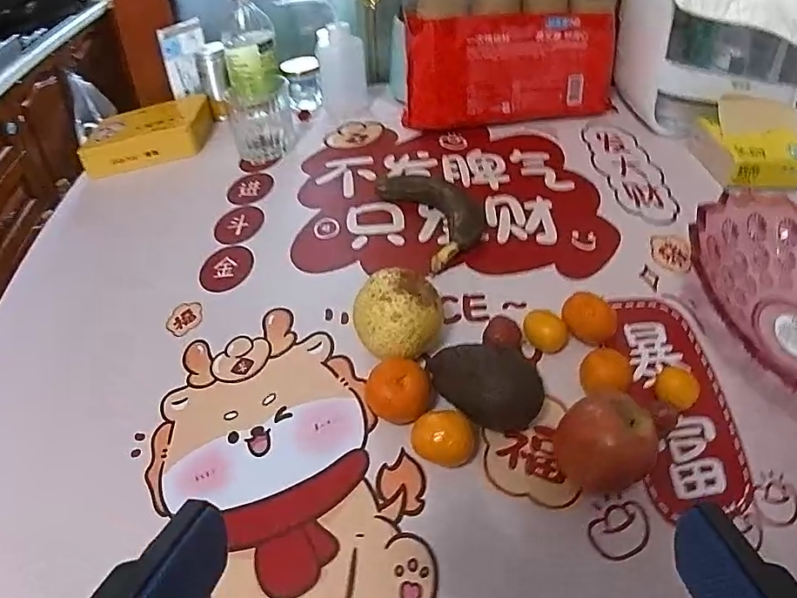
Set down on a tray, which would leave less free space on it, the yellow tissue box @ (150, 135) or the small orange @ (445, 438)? The yellow tissue box
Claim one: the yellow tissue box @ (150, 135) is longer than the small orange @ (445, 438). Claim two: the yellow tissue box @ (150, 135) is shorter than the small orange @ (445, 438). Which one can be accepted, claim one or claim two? Claim one
